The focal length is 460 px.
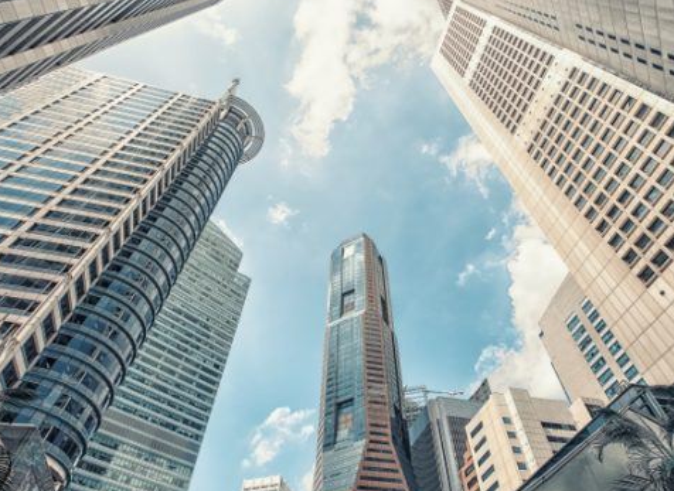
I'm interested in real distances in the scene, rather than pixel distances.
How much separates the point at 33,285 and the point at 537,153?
211 feet

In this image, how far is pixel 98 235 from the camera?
62.0 m

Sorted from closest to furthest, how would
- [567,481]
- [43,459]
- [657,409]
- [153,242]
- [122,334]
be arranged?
[567,481] → [657,409] → [43,459] → [122,334] → [153,242]

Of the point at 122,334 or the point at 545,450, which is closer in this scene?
the point at 122,334

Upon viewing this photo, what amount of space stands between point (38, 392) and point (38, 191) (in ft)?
96.3

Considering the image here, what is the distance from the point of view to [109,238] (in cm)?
6269

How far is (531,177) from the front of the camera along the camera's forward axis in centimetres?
6144

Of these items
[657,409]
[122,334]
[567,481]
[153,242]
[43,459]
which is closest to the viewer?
[567,481]

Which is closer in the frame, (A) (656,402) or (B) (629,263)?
(A) (656,402)

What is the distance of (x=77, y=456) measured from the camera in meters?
54.3

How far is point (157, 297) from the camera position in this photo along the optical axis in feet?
238

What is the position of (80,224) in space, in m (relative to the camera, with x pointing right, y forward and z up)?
(-34.68, 62.93, 3.00)

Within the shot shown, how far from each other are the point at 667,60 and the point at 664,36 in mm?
2297

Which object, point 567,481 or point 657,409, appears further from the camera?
point 657,409

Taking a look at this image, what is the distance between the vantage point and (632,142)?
46.0 meters

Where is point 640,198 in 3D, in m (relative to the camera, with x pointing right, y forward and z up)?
(29.27, 44.01, 4.59)

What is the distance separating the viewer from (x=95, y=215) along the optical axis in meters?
64.9

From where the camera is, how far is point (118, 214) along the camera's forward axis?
6658 centimetres

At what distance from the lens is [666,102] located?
143ft

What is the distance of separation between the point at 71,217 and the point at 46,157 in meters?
16.3

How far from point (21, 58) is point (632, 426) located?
54.2 metres

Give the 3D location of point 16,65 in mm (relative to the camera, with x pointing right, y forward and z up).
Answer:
(-29988, 43287, 16906)

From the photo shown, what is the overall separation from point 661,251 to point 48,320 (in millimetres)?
62405
